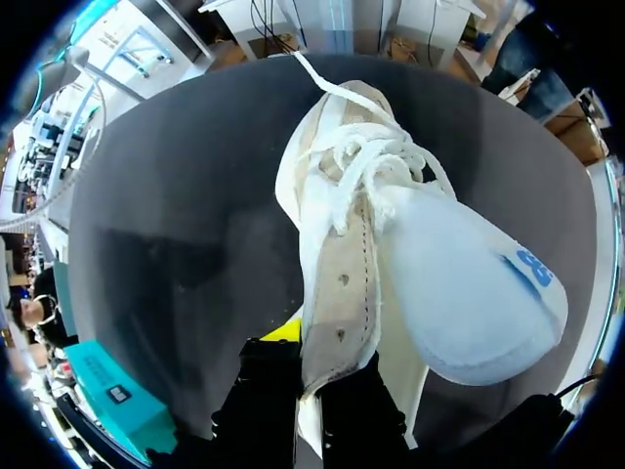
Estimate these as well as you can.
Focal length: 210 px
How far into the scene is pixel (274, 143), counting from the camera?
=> Roughly 21.5 cm from the viewpoint.
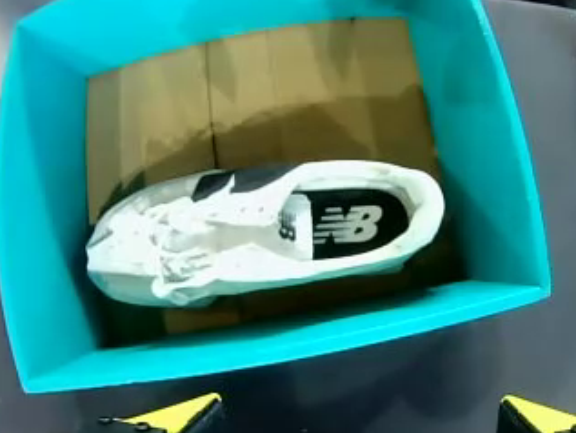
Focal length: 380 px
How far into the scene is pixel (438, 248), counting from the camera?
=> Roughly 33.4 cm from the viewpoint.
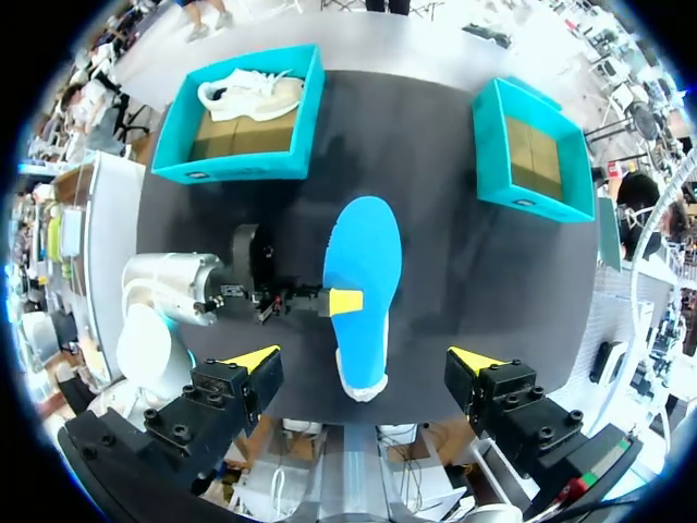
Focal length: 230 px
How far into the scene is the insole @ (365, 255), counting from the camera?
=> Roughly 25.6 cm from the viewpoint.
